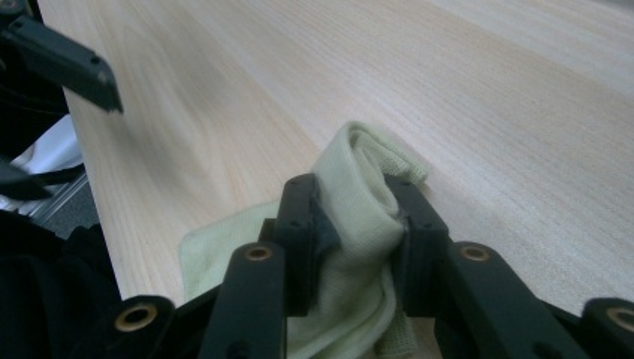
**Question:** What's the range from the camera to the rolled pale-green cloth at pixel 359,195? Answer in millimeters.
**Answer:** 83 mm

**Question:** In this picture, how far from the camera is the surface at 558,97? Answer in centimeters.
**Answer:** 11.0 cm

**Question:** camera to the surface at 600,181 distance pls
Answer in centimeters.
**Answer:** 9.6 cm

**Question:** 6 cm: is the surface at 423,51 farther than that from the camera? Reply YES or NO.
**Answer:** YES

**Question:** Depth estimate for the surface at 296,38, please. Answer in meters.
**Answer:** 0.170 m

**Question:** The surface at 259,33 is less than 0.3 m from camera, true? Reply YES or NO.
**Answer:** YES

